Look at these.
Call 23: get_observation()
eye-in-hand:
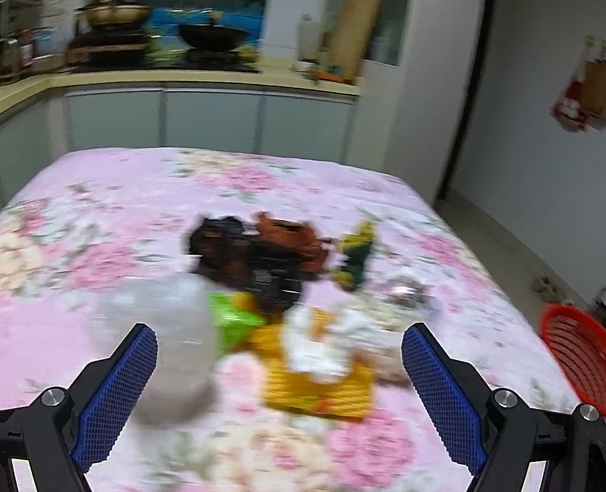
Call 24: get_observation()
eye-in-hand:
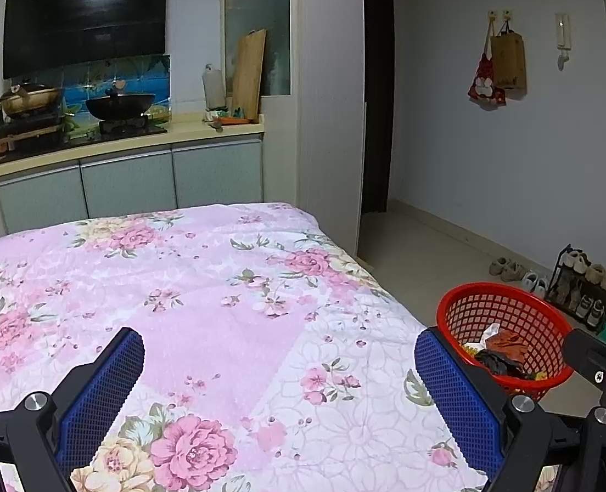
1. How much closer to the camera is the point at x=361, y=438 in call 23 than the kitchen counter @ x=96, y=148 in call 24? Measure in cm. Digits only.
83.1
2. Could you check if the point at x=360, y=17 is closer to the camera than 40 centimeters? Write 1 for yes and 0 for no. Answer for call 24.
0
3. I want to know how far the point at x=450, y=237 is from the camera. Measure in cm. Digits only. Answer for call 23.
47.9
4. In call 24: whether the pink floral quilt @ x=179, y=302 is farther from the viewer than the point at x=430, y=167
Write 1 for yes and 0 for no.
0
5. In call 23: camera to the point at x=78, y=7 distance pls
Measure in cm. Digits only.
102.8
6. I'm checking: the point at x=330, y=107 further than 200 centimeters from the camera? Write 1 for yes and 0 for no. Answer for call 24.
0
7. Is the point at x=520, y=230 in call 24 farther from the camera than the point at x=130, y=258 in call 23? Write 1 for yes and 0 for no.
1
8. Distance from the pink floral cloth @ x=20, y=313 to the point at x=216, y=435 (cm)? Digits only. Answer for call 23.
20.5
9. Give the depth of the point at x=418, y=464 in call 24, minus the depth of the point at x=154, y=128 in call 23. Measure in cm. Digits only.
-88.0
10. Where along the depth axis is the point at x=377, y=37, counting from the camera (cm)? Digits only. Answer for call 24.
210.2
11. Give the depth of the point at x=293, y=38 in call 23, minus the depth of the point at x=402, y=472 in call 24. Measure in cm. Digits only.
134.6
